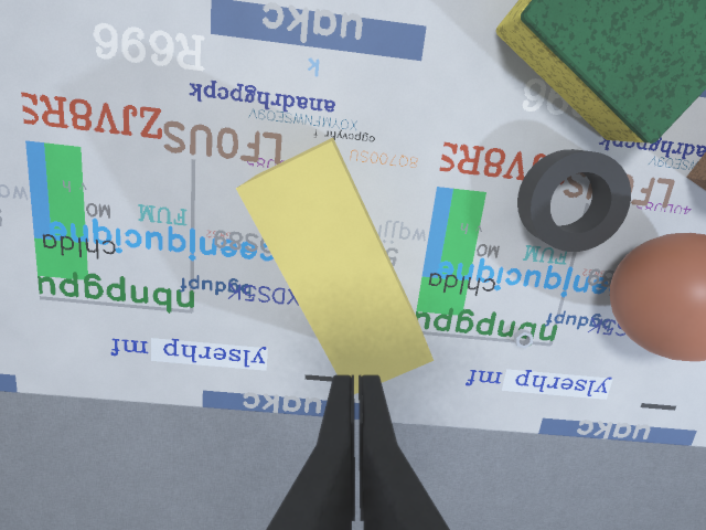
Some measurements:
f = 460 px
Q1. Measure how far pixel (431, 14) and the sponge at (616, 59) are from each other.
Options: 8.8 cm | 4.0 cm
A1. 8.8 cm

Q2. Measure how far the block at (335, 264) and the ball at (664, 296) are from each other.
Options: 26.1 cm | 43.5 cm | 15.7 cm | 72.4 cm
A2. 15.7 cm

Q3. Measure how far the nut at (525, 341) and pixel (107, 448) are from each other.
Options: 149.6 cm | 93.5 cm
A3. 149.6 cm

